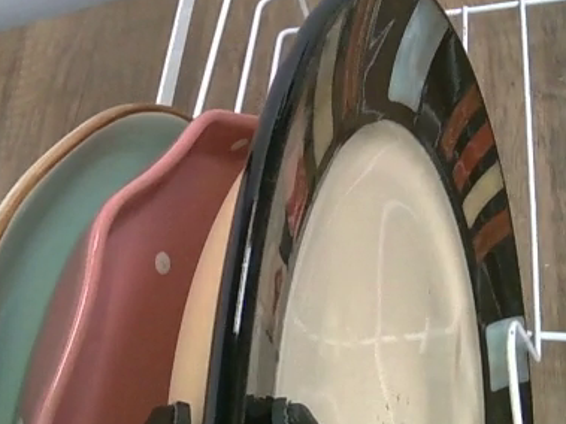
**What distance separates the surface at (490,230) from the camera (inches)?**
8.7 inches

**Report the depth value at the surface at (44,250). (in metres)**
0.133 metres

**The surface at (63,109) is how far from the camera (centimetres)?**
44.8 centimetres

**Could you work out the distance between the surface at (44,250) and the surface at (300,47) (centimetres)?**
7.6 centimetres

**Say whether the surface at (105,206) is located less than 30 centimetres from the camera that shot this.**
yes

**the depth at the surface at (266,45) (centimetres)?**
41.5 centimetres

